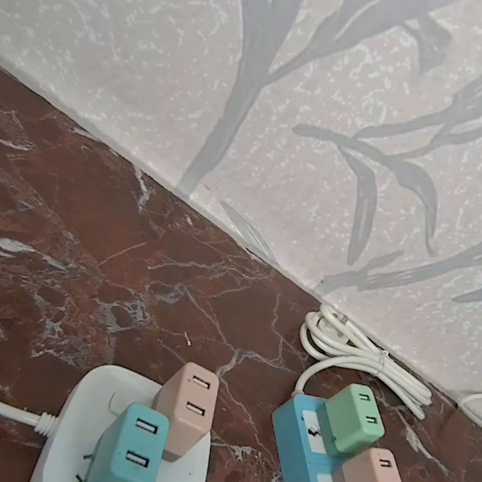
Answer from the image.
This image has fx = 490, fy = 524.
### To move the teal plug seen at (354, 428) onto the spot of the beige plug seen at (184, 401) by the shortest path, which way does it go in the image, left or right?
Left.

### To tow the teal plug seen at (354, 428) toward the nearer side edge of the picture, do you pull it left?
No.

